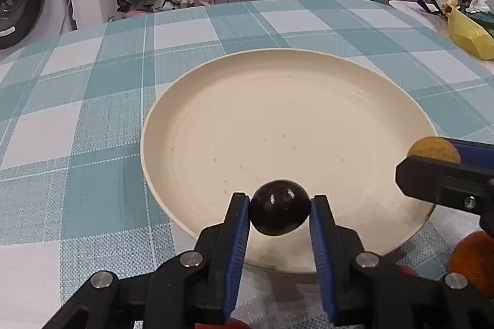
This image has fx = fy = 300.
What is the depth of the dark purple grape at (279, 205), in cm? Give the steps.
Actual size ≈ 2.3 cm
Opposite edges: (279, 179), (279, 235)
Apparent size = 235 − 179 = 56 px
Distance = focal length × actual size ÷ apparent size = 300 × 2.3 ÷ 56 = 12.3 cm
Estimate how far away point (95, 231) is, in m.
0.143
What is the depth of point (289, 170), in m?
0.189
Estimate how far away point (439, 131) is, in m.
0.234
